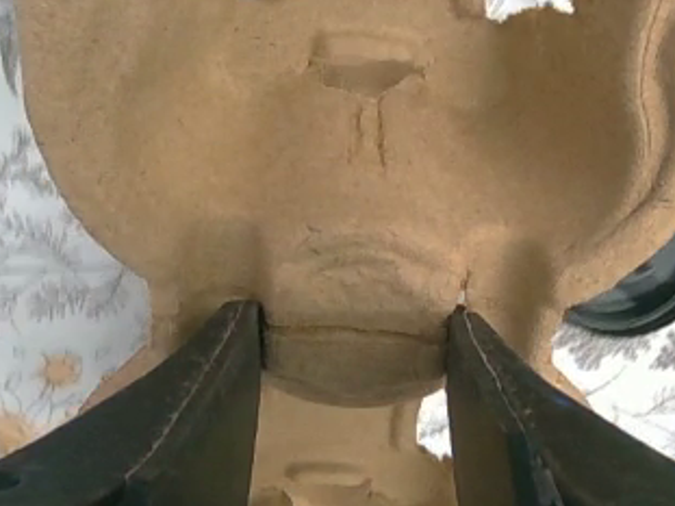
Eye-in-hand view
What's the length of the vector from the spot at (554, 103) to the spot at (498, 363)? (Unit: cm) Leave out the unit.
5.3
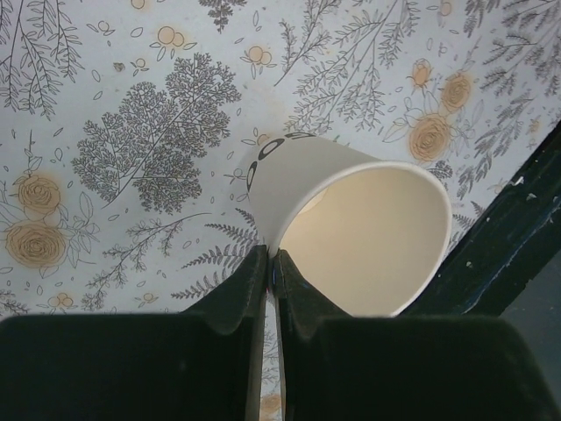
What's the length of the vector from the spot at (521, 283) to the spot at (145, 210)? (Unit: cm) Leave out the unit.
42.1
